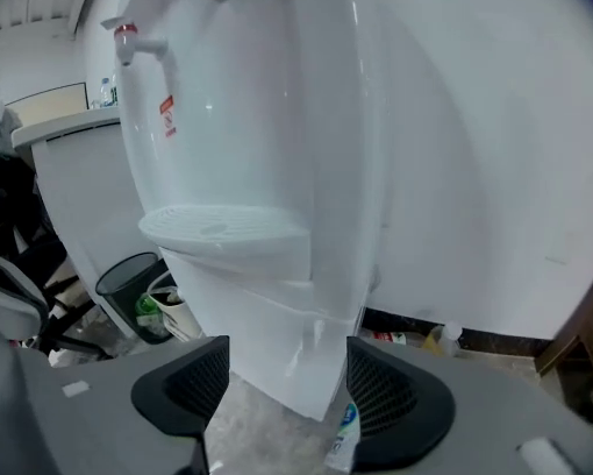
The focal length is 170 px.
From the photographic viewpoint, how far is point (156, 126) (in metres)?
0.149

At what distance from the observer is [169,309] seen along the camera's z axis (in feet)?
1.112

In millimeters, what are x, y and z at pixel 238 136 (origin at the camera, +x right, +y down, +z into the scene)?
(-40, -72, 112)

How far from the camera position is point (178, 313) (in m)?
0.349

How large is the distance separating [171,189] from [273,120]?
16.1 centimetres

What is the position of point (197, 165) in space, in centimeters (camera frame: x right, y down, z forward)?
(-9.2, -6.8, 14.5)

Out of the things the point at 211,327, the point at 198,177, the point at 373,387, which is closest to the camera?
the point at 373,387

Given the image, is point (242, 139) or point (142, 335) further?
point (142, 335)

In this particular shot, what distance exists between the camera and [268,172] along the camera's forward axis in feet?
0.372

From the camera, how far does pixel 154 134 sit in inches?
6.18

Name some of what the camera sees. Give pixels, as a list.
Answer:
- plastic bottle [342,438]

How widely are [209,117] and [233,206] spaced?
7.6cm

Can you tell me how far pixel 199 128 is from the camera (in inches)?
4.94

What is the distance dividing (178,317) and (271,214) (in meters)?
0.414

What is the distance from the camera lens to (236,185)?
0.132 meters

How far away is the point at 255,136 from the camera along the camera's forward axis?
0.348 feet

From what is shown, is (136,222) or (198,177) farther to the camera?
(136,222)

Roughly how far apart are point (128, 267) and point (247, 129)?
2.439ft
